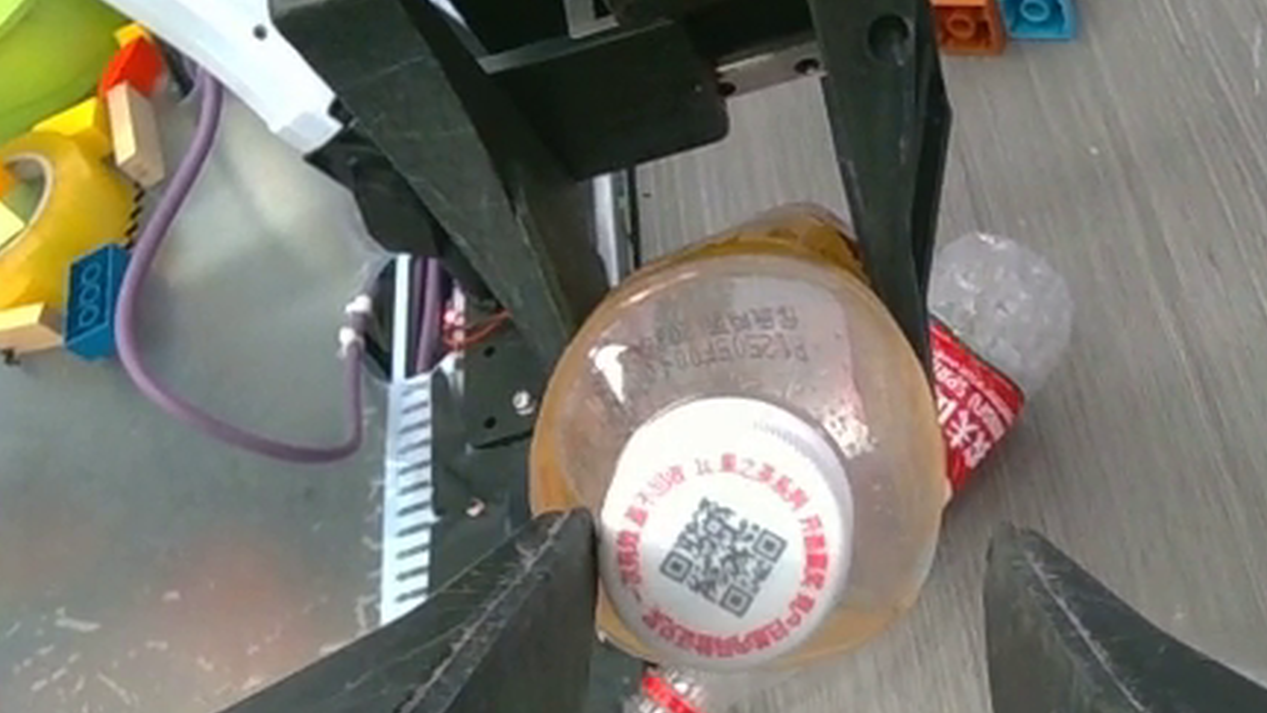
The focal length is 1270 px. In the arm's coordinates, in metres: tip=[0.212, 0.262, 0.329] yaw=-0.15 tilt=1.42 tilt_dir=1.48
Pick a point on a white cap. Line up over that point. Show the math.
White cap: at (725, 512)
Where the gripper would land: (781, 543)
Gap right in the image ~ -0.004 m
Gap up in the image ~ 0.001 m
Image right, in the arm's axes = (cos(yaw), sin(yaw)) = (cos(-0.15), sin(-0.15)) = (0.989, -0.149)
Image up, in the arm's axes = (-sin(yaw), cos(yaw)) = (0.149, 0.989)
Move = gap right * image right + gap up * image up = -0.004 * (0.989, -0.149) + 0.001 * (0.149, 0.989) = (-0.004, 0.002) m
Target = tip + move = (0.212, 0.262) + (-0.004, 0.002) = (0.208, 0.264) m
Length of the move = sqrt((-0.004)**2 + 0.002**2) = 0.004 m
Lined up to begin with (within 0.02 m)? 0.004 < 0.02, so yes
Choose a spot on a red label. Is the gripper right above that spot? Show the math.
Red label: at (978, 394)
Where the gripper would land: (781, 543)
Gap right in the image ~ -0.022 m (measured in the arm's xy plane; from this camera angle, the point appears right of the landing spot)
Gap up in the image ~ 0.176 m
Image right, in the arm's axes = (cos(yaw), sin(yaw)) = (cos(-0.15), sin(-0.15)) = (0.989, -0.149)
Image up, in the arm's axes = (-sin(yaw), cos(yaw)) = (0.149, 0.989)
Move = gap right * image right + gap up * image up = -0.022 * (0.989, -0.149) + 0.176 * (0.149, 0.989) = (0.004, 0.177) m
Target = tip + move = (0.212, 0.262) + (0.004, 0.177) = (0.216, 0.439) m
Length of the move = sqrt(0.004**2 + 0.177**2) = 0.177 m
Lined up (within 0.02 m)? 0.177 >= 0.02, so no
